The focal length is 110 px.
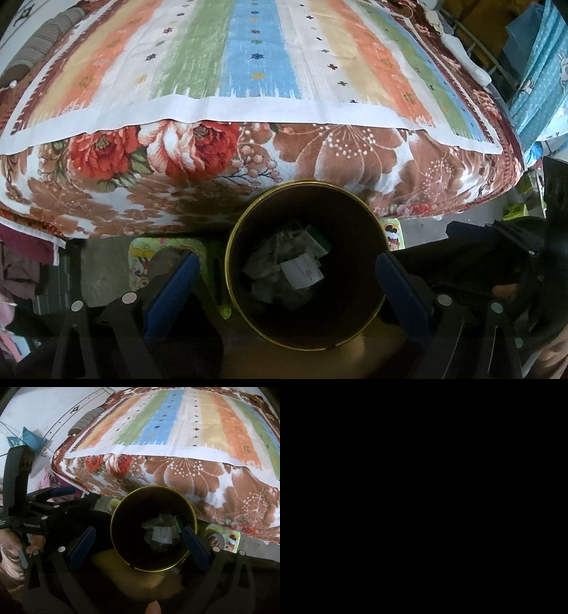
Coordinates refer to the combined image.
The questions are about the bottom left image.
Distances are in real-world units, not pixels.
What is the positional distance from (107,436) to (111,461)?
18.8 centimetres

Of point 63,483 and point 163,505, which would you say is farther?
point 63,483

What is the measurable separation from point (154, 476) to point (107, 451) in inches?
8.27

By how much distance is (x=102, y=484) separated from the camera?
22.64 inches

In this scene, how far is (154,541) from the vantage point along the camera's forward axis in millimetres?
444

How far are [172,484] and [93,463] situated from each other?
1.073ft

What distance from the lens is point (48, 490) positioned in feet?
0.505

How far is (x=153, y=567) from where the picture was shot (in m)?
0.244

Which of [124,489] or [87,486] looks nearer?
[124,489]

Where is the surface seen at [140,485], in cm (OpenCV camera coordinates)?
(0.5, -3.9, 35.0)

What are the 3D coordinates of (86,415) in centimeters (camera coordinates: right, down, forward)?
(-52.6, -82.2, 73.6)

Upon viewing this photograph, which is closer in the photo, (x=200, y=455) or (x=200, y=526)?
(x=200, y=455)

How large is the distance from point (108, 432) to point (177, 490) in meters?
0.433

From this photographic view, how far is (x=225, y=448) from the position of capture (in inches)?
8.00

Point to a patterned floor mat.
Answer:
[229,540]

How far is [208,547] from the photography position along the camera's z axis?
0.216ft

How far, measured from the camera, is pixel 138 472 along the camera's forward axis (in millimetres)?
307

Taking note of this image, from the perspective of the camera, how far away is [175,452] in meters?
0.257
